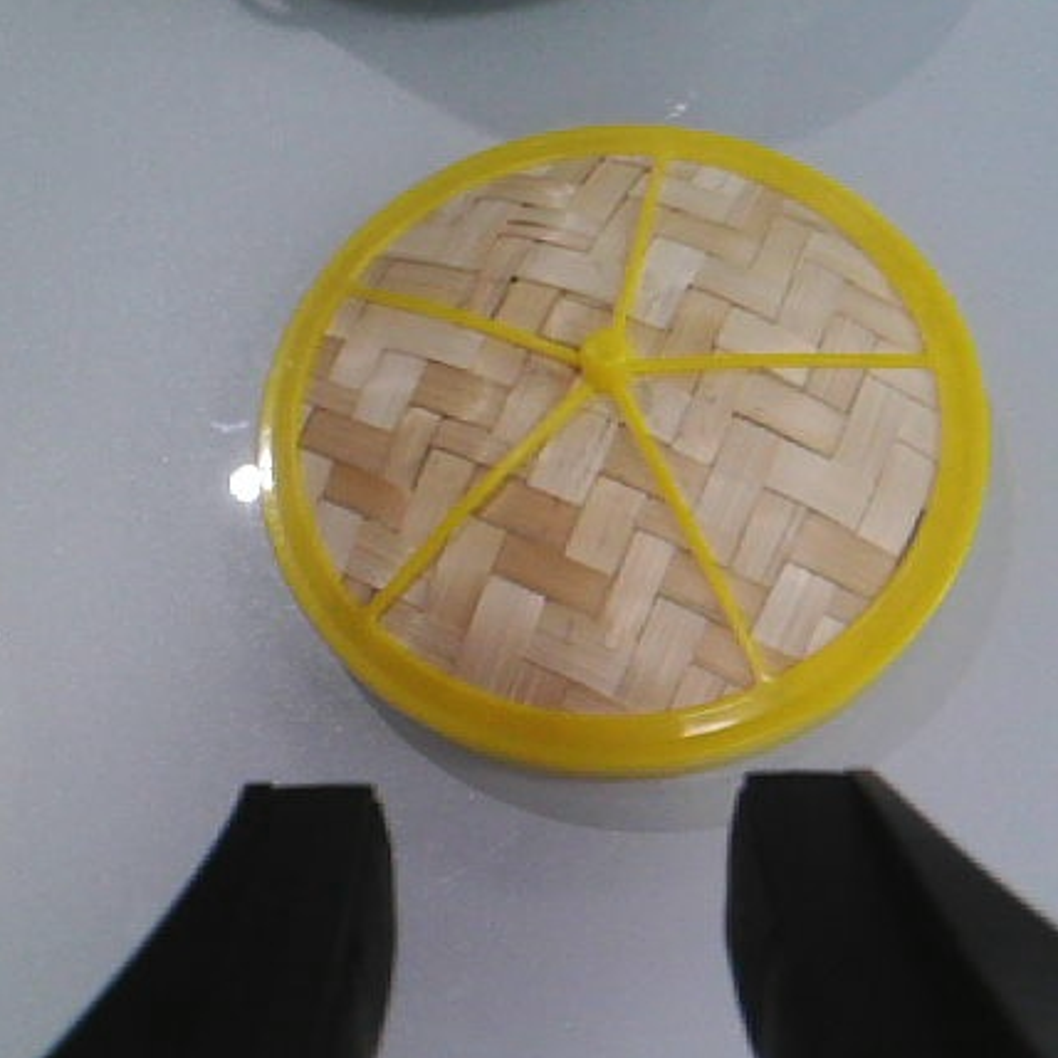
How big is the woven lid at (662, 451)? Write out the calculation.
True size ≈ 22.0 cm
Opposite edges: (263, 451), (985, 451)
Apparent size = 985 − 263 = 722 px
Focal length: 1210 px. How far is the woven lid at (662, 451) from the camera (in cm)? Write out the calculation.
Distance = focal length × true size ÷ apparent size = 1210 × 22.0 ÷ 722 = 36.9 cm
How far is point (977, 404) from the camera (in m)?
0.368
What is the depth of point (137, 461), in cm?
40.7
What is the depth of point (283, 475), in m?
0.378
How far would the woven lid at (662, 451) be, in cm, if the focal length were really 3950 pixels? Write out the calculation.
Distance = focal length × true size ÷ apparent size = 3950 × 22.0 ÷ 722 = 120.4 cm
